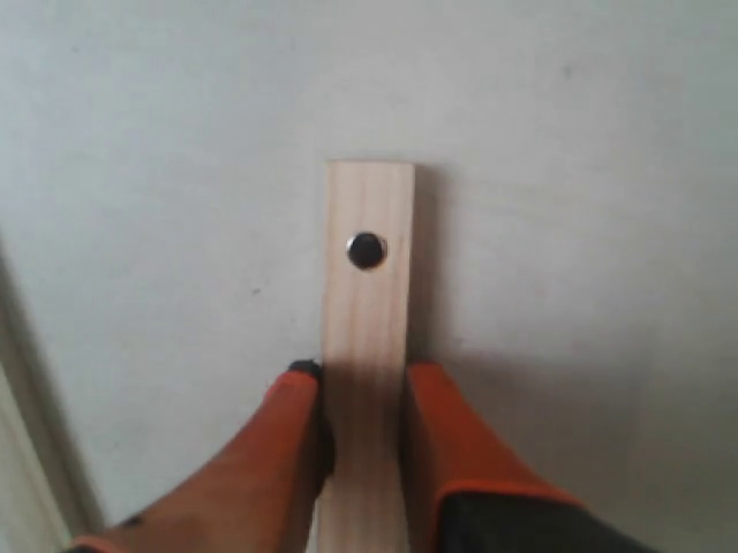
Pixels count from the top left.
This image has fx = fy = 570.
depth to the spot at (x=268, y=59): 0.11m
camera range to the spot at (x=603, y=50): 0.11m
distance from camera to the spot at (x=352, y=493): 0.07m
the spot at (x=603, y=358) z-depth: 0.12m
the spot at (x=311, y=141) depth (from camera): 0.11m
